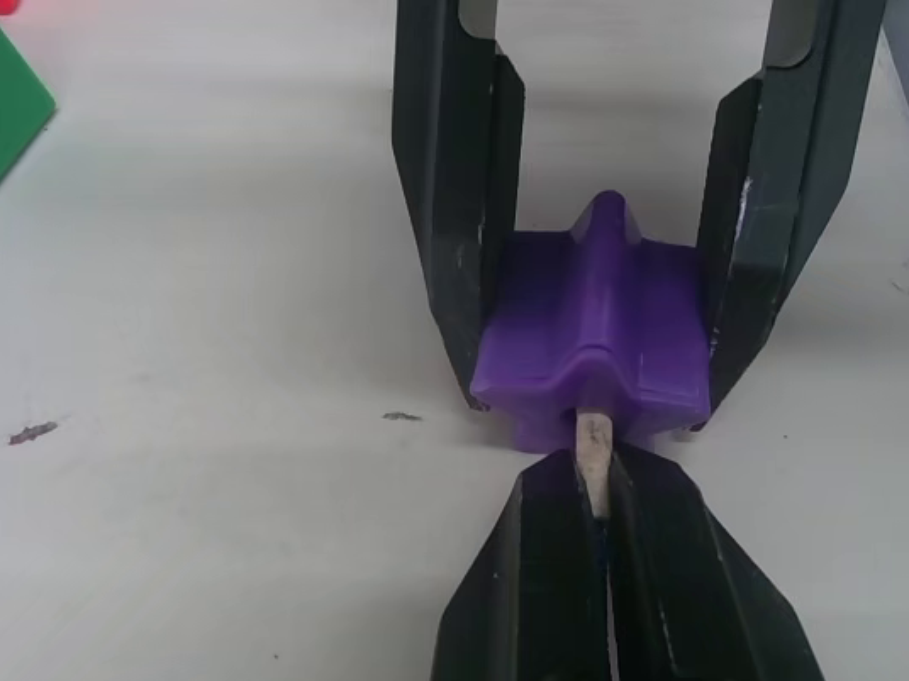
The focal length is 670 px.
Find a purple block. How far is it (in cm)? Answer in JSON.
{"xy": [597, 332], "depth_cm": 8.6}
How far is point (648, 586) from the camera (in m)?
0.065
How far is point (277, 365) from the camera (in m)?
0.117
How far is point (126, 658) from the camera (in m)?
0.095
